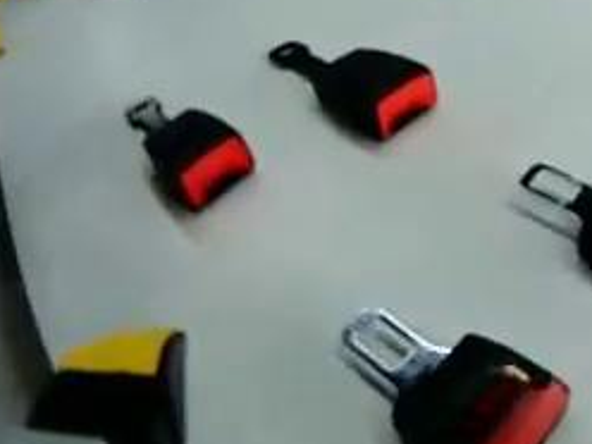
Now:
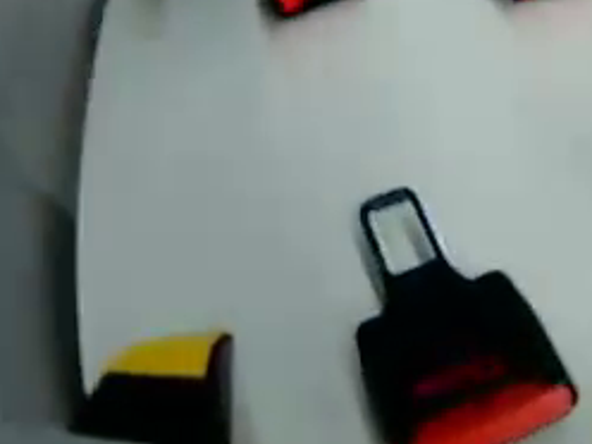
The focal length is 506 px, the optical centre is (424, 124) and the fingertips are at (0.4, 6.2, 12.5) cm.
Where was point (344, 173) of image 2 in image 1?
[308, 315]
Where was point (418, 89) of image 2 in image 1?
[335, 234]
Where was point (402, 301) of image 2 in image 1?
[410, 384]
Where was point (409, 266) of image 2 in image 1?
[400, 362]
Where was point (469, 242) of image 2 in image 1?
[432, 327]
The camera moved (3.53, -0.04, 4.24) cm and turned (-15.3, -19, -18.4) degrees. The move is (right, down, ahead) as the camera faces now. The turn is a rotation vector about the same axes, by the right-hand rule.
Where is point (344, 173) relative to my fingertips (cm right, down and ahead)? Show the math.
Match in image 1: (308, 315)
Lens distortion: too large to triangulate
Depth by eye ≈ 18.5 cm
Right of the camera = (x − centre x) × depth ÷ focal length = (344 − 424) × 18.5 ÷ 506 = -2.9 cm
Down from the camera = (y − centre y) × depth ÷ focal length = (173 − 124) × 18.5 ÷ 506 = 1.8 cm
Offset = (right, down, depth) − fingertips = (-2.9, 1.8, 18.5) − (0.4, 6.2, 12.5) = (-3.3, -4.4, 6.0) cm
Would closing now pinch that exact spot? no
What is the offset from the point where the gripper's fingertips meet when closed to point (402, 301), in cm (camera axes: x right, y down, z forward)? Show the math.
Match in image 1: (410, 384)
Lens distortion: too large to triangulate
Depth by eye ≈ 13.1 cm
Right of the camera ≈ -0.6 cm
Down from the camera ≈ 4.8 cm
Offset = (right, down, depth) − fingertips = (-0.6, 4.8, 13.1) − (0.4, 6.2, 12.5) = (-1.0, -1.4, 0.6) cm
Would closing now pinch that exact spot? maybe
